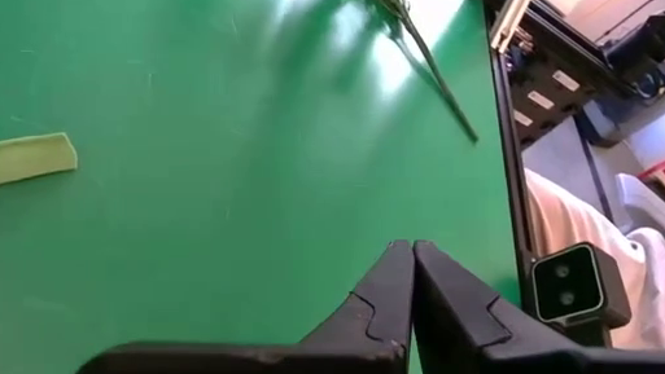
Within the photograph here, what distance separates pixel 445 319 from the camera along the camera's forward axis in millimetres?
64

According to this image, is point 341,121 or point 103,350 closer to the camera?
point 103,350

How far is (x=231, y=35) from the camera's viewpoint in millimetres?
279

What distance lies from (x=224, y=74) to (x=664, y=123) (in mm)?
3719

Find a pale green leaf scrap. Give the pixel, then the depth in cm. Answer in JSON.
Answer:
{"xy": [5, 162], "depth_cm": 17.5}

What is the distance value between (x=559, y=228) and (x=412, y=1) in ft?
0.906

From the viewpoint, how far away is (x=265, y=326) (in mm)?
191

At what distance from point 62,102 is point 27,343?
10.8cm

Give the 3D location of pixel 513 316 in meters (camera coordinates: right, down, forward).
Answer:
(0.029, 0.021, 0.065)

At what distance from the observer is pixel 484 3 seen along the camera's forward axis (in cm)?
55.9

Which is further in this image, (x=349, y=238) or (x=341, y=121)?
(x=341, y=121)

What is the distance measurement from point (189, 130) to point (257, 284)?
0.090 meters

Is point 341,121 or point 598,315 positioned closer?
point 598,315

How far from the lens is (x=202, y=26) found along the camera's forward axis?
0.890ft

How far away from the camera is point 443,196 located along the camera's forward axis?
302 mm

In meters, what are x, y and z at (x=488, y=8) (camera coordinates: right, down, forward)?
(0.212, -0.243, 0.556)

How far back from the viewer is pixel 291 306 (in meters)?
0.202

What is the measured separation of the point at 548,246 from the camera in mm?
336
